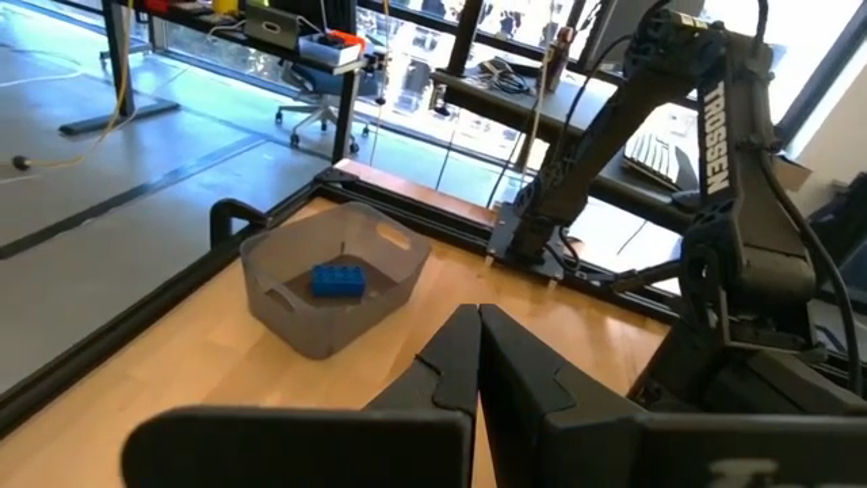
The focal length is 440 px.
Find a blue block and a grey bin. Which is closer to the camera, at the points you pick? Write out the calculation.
Blue block: at (339, 279), depth ~ 55.9 cm
Grey bin: at (347, 236), depth ~ 63.8 cm
Compare the depths: 55.9 < 63.8
Answer: blue block
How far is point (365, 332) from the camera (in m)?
0.533
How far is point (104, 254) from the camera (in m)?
1.886
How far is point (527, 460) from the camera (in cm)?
6.5
